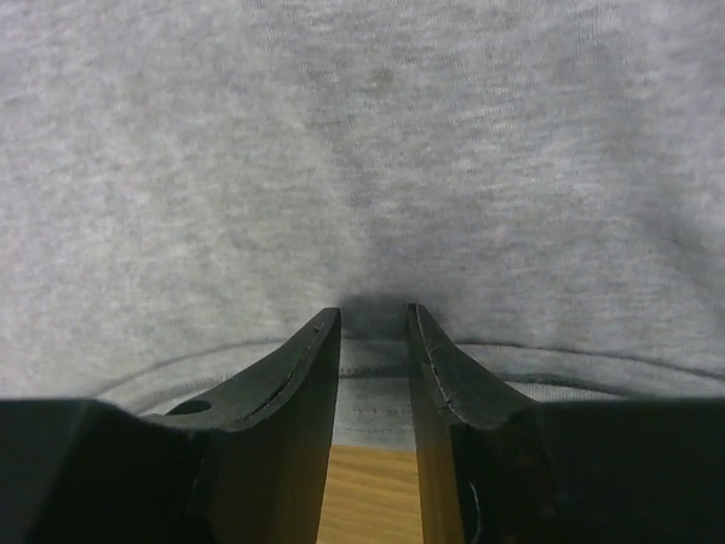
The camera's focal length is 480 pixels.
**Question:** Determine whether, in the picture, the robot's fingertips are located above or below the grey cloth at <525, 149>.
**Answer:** Below

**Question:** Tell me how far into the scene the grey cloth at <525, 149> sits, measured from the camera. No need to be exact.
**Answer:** 0.13 metres

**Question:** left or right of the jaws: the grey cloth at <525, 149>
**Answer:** Right

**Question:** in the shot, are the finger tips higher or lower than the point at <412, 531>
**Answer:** Higher

